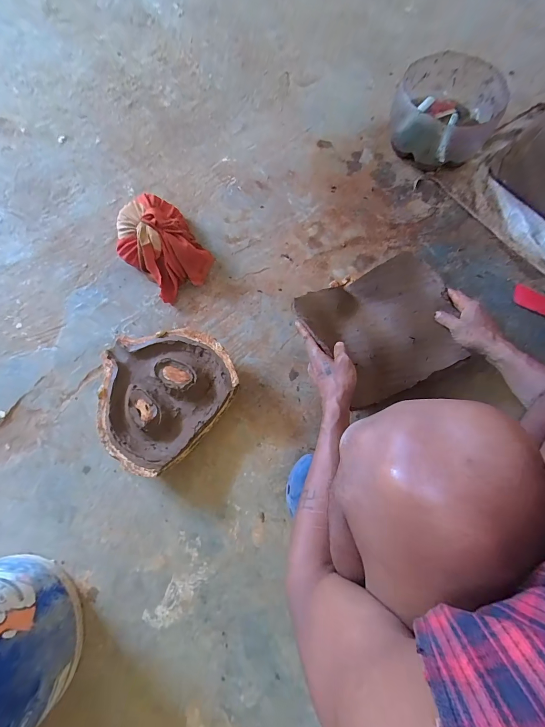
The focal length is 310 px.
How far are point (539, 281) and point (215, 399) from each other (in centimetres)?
75.1

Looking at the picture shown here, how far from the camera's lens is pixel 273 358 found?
66.3 cm

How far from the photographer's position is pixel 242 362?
26.15 inches

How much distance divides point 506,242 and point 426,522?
795mm

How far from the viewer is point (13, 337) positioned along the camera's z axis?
0.685m

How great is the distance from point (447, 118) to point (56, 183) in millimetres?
1012

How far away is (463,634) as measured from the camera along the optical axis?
14.3 centimetres

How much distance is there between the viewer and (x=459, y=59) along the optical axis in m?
0.687

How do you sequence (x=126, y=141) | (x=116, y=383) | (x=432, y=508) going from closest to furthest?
(x=432, y=508) < (x=116, y=383) < (x=126, y=141)

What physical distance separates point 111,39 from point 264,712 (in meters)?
1.695

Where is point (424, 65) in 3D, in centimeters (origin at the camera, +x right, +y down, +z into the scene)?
(34.7, -68.0, 69.9)

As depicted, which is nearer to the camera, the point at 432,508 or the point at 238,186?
the point at 432,508

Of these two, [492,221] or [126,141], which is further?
[126,141]

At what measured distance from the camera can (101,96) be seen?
0.873m

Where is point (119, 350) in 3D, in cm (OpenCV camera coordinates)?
(-31.6, -2.6, 63.4)

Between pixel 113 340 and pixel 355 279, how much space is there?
1.804 feet

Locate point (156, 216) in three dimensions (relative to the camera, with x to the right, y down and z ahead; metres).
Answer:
(-0.250, -0.317, 0.660)

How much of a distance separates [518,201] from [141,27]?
1.191 metres

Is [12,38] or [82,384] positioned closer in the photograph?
[82,384]

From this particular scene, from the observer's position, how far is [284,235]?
2.389 feet

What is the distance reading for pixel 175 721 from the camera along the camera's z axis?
50.5 centimetres

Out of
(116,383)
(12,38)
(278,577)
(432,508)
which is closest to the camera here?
(432,508)

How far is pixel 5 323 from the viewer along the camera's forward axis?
0.693 metres
